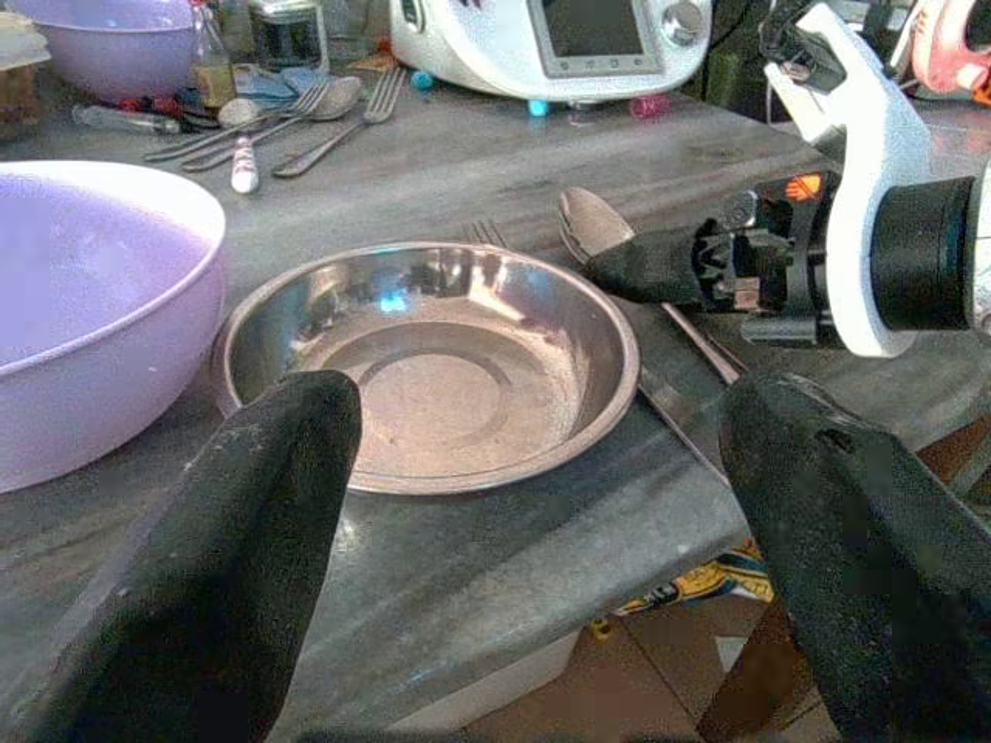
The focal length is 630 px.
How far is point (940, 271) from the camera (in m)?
0.173
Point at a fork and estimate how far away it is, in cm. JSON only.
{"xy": [383, 99], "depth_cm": 53.7}
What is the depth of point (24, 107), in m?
0.410
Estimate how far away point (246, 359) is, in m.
0.210
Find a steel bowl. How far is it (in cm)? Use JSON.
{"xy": [493, 364], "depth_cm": 24.9}
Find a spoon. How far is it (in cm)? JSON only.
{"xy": [342, 96], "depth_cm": 50.8}
